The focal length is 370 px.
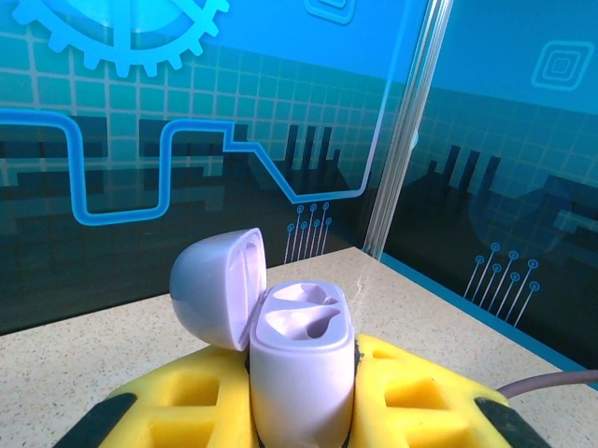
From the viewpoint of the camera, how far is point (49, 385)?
16.69 inches

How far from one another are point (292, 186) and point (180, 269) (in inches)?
25.76

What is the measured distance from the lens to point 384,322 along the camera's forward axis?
65.1 centimetres

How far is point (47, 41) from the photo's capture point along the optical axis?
402 millimetres

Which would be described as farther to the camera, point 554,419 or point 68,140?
point 554,419

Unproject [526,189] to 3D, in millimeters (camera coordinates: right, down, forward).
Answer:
(428, -65, 678)

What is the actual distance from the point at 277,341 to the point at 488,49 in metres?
0.817

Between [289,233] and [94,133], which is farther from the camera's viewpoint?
[289,233]

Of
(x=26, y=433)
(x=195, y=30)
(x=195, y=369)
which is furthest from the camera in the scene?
(x=195, y=30)

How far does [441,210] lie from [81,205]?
69.6 cm

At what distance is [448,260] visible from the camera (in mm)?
819

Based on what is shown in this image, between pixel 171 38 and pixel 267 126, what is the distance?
204mm

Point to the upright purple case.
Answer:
(301, 364)

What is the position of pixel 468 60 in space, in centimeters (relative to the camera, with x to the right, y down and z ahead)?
(34.3, -33.1, 72.9)

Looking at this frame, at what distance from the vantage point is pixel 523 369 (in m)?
0.595

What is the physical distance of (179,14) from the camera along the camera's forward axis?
1.558 ft

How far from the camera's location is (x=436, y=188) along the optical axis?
0.816 m

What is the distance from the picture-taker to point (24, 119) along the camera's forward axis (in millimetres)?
414
